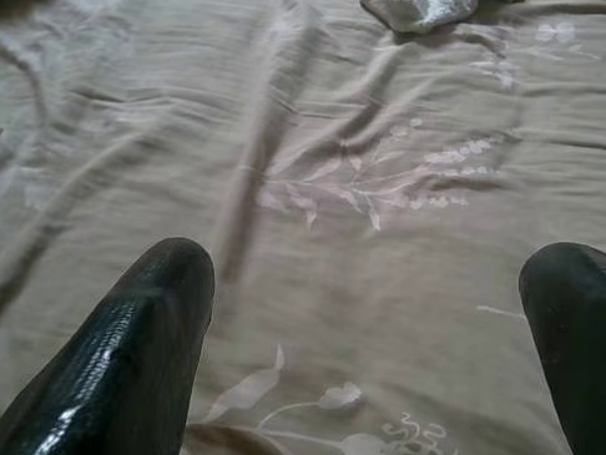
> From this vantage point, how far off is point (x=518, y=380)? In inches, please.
12.8 inches
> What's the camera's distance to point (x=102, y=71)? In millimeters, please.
559 millimeters
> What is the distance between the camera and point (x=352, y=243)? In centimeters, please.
40.9 centimeters
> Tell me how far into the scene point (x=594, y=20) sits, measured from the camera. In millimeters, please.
542 millimeters
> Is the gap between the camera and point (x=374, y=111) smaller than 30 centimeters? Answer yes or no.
no
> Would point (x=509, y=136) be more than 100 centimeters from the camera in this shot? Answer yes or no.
no
